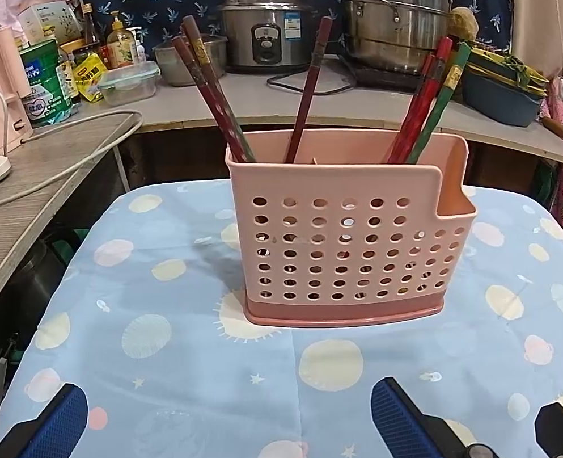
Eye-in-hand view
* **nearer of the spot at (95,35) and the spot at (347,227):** The spot at (347,227)
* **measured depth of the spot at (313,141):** 10.3 inches
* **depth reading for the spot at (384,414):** 3.9 inches
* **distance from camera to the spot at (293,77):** 32.5 inches
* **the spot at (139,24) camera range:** 39.7 inches
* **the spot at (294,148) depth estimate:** 10.2 inches
